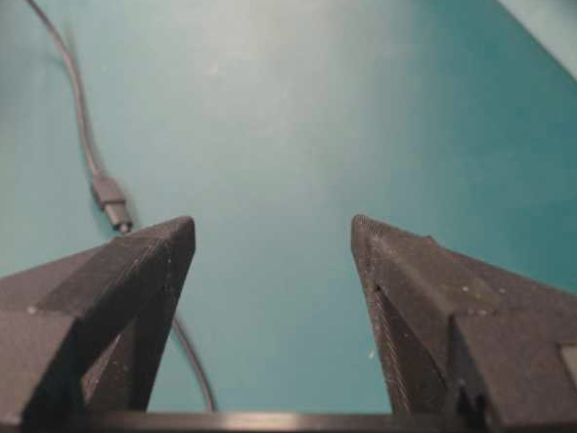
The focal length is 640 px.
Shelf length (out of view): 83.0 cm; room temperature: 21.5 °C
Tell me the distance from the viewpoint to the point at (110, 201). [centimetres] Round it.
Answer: The point at (110, 201) sits 42 centimeters from the camera.
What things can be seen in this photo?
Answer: A teal surface, a dark cable with a connector and two dark gripper fingers are in view.
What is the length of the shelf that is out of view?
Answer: The shelf is 83.0 cm long.
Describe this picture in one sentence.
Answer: Two dark gripper fingers reach over a teal surface, with a thin cable ending in a connector on the left.
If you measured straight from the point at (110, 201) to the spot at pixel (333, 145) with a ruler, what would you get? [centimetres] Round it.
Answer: The straight-line distance between the point at (110, 201) and the spot at pixel (333, 145) is 16 centimeters.
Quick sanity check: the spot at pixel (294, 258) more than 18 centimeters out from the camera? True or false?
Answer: True.
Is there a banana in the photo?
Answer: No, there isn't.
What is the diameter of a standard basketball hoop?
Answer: A standard basketball hoop is 18 inches, or about 46 cm, in diameter.
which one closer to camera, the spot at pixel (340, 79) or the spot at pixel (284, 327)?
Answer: Measured from the camera, the closer of the spot at pixel (340, 79) and the spot at pixel (284, 327) is the spot at pixel (284, 327).
